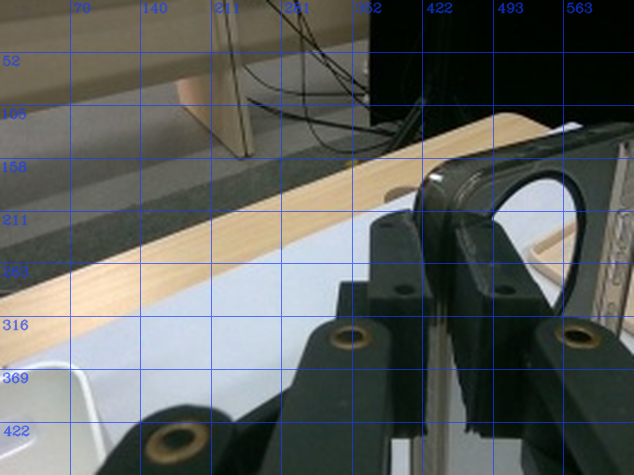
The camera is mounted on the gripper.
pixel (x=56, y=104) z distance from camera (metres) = 1.53
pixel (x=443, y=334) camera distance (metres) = 0.10
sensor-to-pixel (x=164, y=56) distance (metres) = 1.59
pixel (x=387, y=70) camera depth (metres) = 1.58
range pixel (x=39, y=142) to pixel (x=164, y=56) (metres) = 0.79
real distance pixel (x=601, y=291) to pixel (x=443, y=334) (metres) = 0.07
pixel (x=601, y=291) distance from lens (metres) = 0.14
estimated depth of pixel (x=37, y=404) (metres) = 0.24
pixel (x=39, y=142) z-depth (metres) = 2.10
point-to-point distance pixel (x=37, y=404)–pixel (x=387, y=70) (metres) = 1.50
